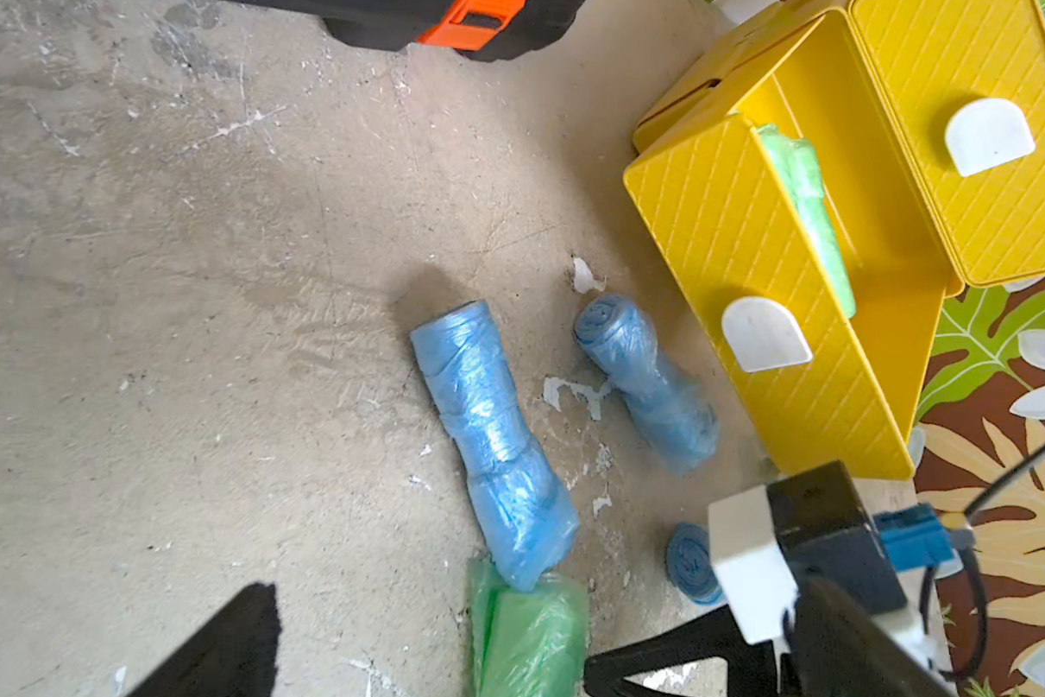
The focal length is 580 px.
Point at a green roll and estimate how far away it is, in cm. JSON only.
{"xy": [529, 628], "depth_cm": 22.7}
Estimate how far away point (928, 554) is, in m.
0.163
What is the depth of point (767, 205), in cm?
24.7
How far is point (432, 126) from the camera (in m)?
0.294
